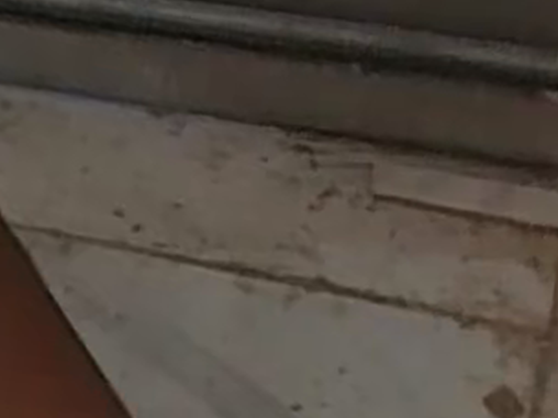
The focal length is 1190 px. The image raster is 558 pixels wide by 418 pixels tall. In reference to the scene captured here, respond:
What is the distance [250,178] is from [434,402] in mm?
167

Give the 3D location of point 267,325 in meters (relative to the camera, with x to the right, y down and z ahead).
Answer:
(-0.006, 0.059, 0.607)

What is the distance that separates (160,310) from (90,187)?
89 millimetres

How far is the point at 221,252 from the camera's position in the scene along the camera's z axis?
0.639 meters

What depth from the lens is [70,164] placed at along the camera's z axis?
67.2cm

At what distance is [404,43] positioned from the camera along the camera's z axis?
69.1cm

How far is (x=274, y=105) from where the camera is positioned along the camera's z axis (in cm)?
69.1

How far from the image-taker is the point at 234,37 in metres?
0.720

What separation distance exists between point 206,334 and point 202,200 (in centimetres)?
8.2

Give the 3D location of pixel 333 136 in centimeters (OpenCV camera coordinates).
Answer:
(3.1, -4.1, 67.1)

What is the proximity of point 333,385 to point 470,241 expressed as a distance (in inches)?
4.23

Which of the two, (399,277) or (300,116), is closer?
(399,277)

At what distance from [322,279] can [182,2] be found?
0.693 ft

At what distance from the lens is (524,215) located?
2.050ft

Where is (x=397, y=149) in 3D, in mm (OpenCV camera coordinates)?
(66, -33, 659)

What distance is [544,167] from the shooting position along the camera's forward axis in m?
0.637

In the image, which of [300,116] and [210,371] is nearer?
[210,371]

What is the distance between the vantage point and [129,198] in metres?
0.658

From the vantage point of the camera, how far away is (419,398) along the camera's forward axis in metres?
0.576

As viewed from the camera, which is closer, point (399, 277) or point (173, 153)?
point (399, 277)

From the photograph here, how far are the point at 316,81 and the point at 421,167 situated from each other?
90mm
